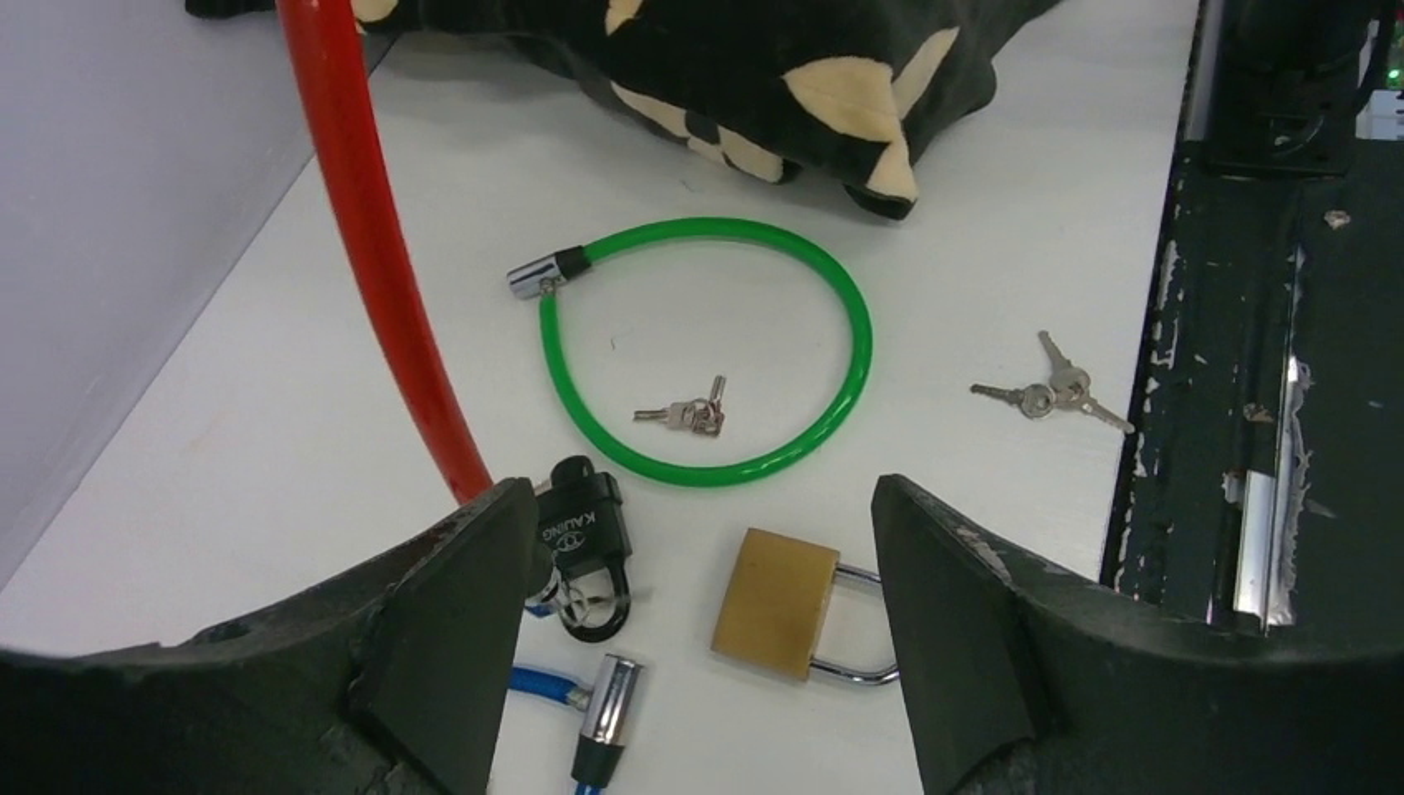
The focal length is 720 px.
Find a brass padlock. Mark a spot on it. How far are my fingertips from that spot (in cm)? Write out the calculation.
Where the fingertips would meet: pixel (703, 490), depth ~ 14.9 cm
Brass padlock: pixel (787, 570), depth ~ 36.7 cm
Forward = object depth - fingertip depth = 36.7 - 14.9 = 21.8 cm
Right of the fingertips ~ 4.0 cm
Down from the fingertips ~ 6.9 cm
Distance = sqrt(forward**2 + right**2 + down**2) = sqrt(21.8**2 + 4.0**2 + 6.9**2) = 23.2 cm
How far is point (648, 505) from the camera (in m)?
0.419
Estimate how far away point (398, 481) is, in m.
0.475
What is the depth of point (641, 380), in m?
0.460
